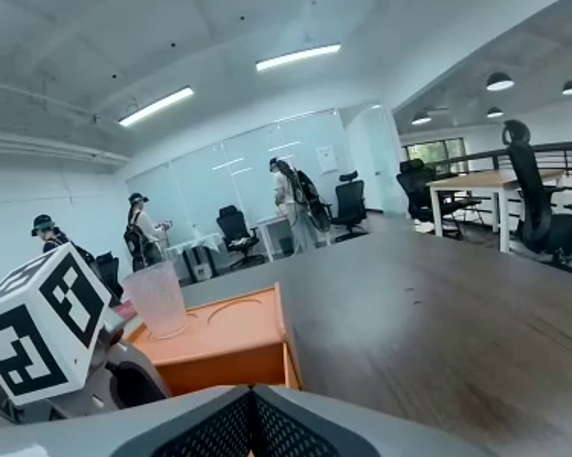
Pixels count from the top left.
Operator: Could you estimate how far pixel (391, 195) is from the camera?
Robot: 4.60 m.
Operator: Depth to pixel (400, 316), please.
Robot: 0.31 m.
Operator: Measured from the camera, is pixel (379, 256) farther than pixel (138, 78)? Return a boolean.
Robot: False
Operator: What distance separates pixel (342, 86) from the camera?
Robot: 4.04 m.
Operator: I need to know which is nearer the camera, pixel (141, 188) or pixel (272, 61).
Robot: Pixel (272, 61).
